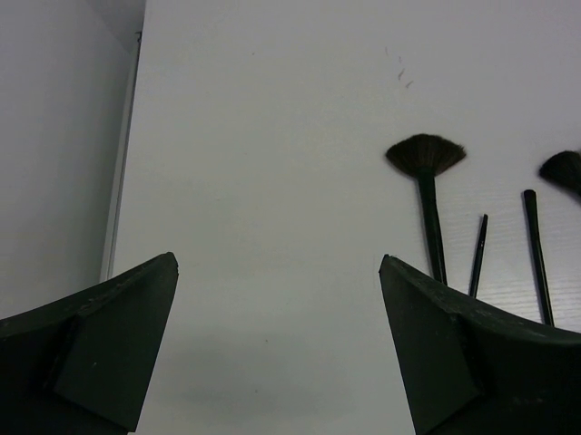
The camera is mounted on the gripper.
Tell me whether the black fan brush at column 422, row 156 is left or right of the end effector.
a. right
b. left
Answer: a
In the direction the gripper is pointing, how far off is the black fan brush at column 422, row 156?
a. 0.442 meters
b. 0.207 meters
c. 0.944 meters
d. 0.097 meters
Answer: b
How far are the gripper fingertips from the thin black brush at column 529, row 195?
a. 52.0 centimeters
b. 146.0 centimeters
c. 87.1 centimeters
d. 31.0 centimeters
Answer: d
